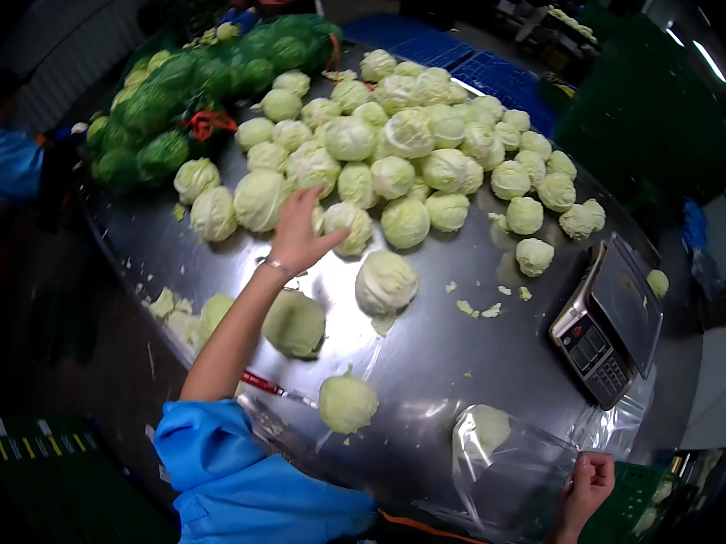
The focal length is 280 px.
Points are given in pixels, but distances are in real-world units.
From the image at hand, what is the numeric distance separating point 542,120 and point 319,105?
208.5 centimetres

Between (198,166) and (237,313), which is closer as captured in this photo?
(237,313)

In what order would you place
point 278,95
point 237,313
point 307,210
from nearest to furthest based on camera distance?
point 237,313 → point 307,210 → point 278,95

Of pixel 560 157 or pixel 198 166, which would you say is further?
pixel 560 157

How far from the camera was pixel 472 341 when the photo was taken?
0.537 meters

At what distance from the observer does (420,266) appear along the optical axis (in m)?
0.577

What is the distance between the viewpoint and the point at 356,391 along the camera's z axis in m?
0.418

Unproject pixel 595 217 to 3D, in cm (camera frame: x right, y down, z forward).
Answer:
(66.1, -15.0, 57.9)

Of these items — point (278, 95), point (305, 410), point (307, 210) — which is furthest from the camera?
point (278, 95)

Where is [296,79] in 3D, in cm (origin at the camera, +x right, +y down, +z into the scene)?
(-18.7, -54.7, 63.9)

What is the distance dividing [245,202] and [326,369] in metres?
0.352

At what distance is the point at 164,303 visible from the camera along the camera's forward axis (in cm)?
49.9

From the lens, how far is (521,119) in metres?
0.654

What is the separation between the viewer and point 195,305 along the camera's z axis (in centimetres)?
51.9

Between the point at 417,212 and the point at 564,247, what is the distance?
1.607 feet

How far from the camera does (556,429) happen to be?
0.473 metres

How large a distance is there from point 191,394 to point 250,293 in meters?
0.139

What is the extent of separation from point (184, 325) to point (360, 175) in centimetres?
47.9

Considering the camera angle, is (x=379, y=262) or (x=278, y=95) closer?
(x=379, y=262)

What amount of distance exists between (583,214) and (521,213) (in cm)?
24.3

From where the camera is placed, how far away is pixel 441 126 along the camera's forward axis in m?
0.502

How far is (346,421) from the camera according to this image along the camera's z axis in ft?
1.327

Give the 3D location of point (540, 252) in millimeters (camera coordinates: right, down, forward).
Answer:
(384, -40, 517)
